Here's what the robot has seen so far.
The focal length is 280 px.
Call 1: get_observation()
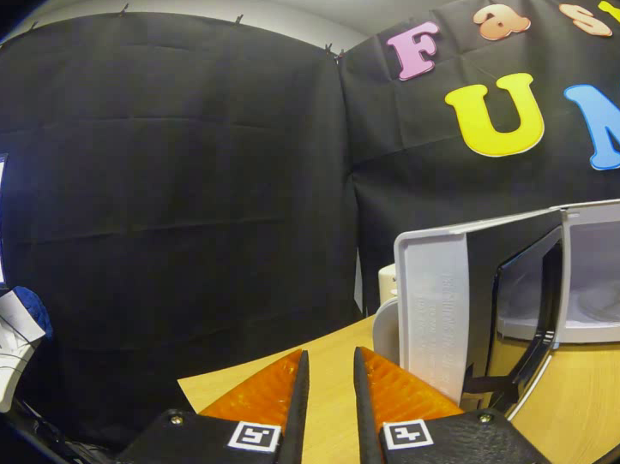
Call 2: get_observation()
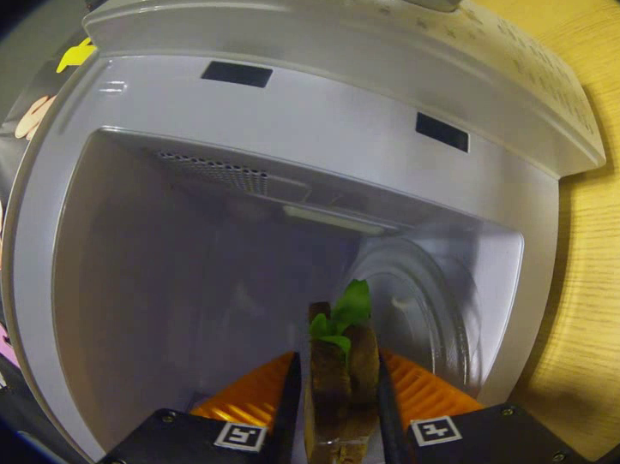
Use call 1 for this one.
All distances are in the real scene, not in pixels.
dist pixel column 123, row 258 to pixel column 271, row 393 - 761 mm
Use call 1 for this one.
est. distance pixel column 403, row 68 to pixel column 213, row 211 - 970 mm
